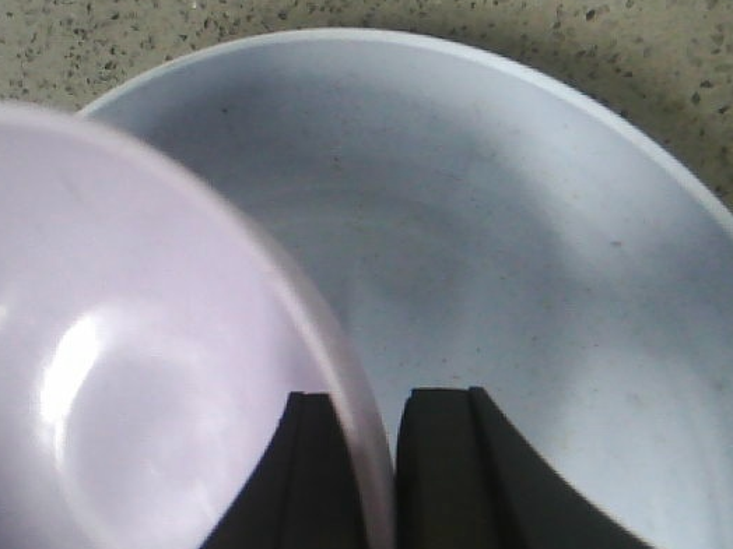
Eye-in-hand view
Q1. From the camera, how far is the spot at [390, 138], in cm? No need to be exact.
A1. Maybe 17 centimetres.

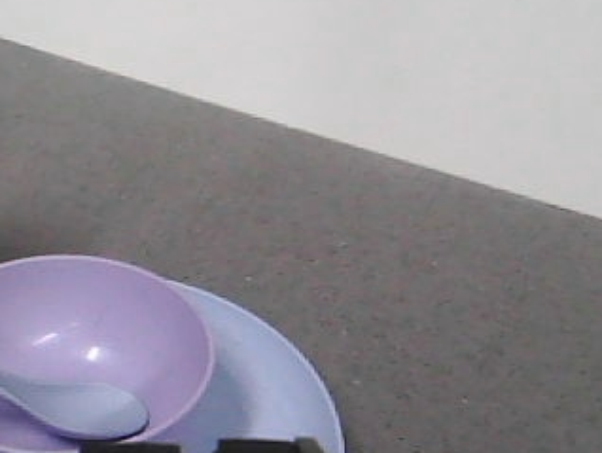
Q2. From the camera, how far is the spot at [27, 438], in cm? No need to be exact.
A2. Maybe 42 centimetres.

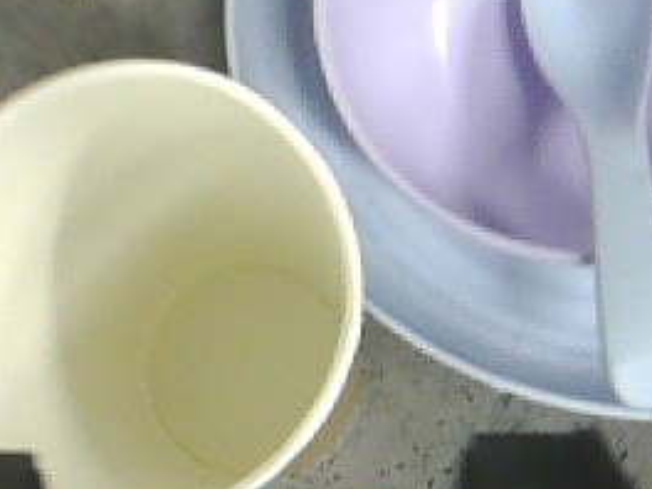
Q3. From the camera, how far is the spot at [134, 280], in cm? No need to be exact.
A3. Maybe 30 centimetres.

